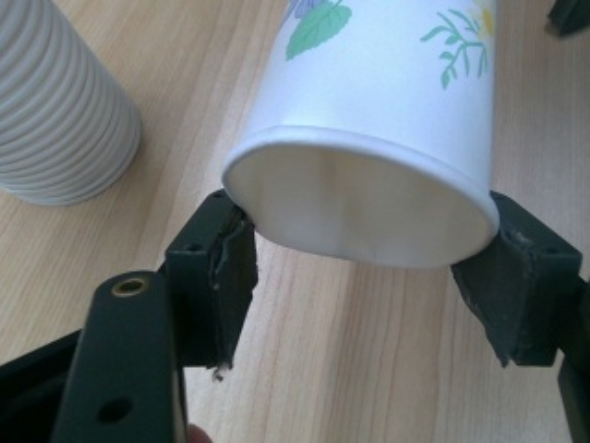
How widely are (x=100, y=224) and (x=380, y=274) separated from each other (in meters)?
0.13

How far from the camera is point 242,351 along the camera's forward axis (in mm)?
170

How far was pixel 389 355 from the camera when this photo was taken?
6.43 inches

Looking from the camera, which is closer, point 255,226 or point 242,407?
point 255,226

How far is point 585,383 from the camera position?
2.55 inches

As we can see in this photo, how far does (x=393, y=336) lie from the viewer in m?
0.17

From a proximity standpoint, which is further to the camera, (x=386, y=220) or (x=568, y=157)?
(x=568, y=157)

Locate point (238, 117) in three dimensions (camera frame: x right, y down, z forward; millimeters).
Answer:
(-28, -54, 210)

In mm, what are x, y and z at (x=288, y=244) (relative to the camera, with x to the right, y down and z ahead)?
(-1, 6, 102)

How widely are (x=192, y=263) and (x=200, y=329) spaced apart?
0.046 ft

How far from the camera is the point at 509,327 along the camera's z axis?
76 mm

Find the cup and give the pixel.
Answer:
(364, 174)

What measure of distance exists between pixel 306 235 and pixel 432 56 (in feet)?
0.16

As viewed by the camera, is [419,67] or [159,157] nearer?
[419,67]

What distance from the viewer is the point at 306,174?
0.07 meters

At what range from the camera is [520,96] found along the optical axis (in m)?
0.20

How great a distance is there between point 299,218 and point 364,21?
41 millimetres

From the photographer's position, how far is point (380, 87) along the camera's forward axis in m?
0.06
